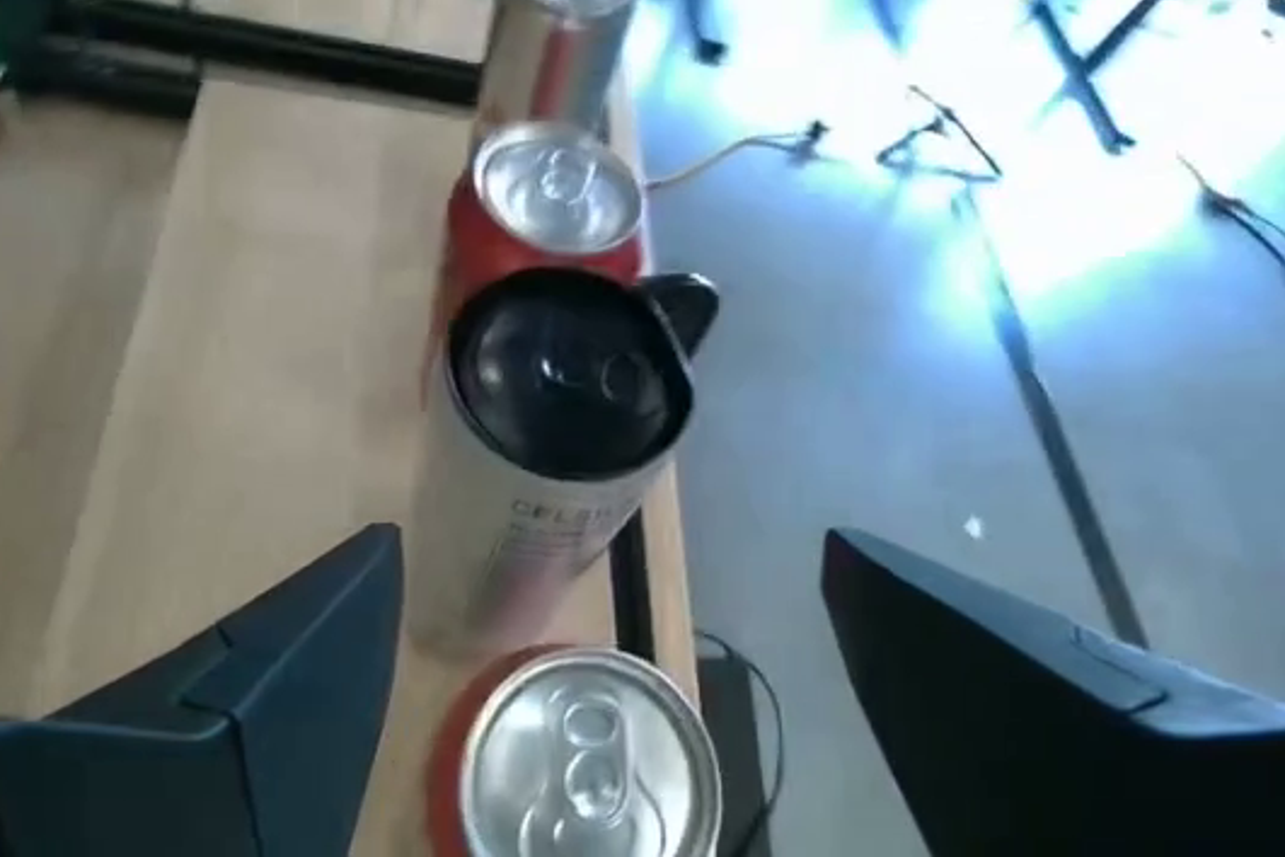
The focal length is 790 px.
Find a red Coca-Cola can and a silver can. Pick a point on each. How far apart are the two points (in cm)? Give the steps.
Red Coca-Cola can: pixel (548, 202), depth: about 23.4 cm
Silver can: pixel (557, 22), depth: about 27.9 cm
Gap across the image: about 7.8 cm
Depth gap = 27.9 - 23.4 = 4.5 cm
Straight-line distance = sqrt(gap across the image^2 + depth gap^2) = sqrt(7.8^2 + 4.5^2) = 9.0 cm
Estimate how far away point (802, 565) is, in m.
1.38
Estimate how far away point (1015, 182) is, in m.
2.15
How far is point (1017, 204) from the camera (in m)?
2.12
